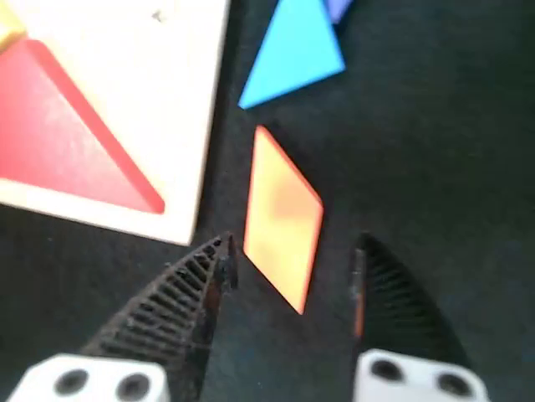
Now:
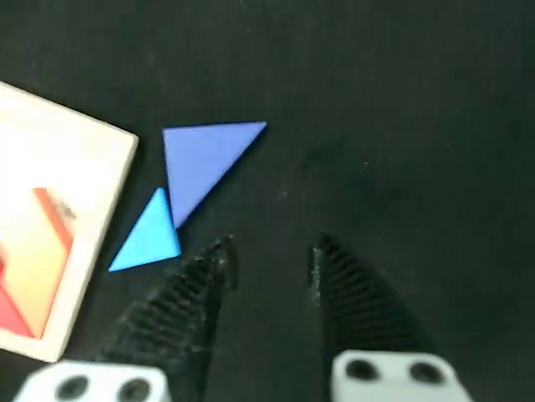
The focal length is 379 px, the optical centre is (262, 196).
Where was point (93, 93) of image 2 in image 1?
out of view
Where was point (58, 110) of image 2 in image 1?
out of view
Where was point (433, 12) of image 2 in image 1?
out of view
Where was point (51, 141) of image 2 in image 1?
out of view
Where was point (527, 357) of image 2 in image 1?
out of view
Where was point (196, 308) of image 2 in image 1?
on the gripper
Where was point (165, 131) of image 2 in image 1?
out of view
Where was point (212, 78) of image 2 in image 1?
out of view
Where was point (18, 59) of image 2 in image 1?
out of view
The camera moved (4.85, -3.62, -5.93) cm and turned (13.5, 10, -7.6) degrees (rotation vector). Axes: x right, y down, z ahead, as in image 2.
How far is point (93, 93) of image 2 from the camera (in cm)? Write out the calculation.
Match in image 1: out of view, so can't triangulate
Depth by eye: about 17.7 cm
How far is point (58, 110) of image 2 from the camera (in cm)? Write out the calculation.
Match in image 1: out of view, so can't triangulate
Depth by eye: about 17.3 cm
